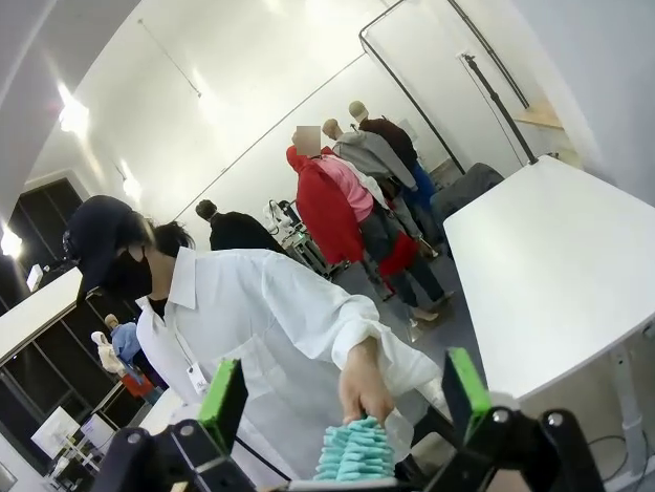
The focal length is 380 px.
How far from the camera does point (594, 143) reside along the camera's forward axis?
1.086 m

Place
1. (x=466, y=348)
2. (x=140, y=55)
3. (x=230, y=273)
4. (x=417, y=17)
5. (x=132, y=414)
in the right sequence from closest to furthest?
(x=230, y=273), (x=466, y=348), (x=417, y=17), (x=140, y=55), (x=132, y=414)

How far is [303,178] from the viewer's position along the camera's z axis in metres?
2.440

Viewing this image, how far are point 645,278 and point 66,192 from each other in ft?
25.973

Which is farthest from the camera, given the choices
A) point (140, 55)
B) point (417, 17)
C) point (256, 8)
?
point (140, 55)

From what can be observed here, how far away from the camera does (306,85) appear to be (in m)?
4.278

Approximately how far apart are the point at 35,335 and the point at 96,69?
445.1cm

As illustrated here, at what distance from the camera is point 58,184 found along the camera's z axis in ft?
19.421

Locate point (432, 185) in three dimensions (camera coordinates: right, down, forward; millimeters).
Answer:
(996, -580, 3473)

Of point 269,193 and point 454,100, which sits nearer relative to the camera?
point 454,100

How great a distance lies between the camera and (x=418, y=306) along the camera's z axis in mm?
2620

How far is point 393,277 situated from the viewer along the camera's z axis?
2536mm

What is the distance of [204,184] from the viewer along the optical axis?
17.075 feet

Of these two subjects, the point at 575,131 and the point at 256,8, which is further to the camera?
the point at 256,8

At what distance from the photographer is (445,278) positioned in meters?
2.982

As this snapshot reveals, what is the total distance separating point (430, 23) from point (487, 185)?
204.5 centimetres

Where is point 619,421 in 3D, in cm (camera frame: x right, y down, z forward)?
(114.6, 67.9, 103.9)

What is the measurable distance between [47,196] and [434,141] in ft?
22.053

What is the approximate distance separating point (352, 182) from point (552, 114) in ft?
4.435

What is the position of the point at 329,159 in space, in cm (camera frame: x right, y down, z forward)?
(1.4, -58.1, 251.2)

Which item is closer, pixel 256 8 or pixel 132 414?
pixel 256 8

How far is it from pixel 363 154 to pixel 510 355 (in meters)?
2.679

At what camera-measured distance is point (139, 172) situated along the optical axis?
17.567ft
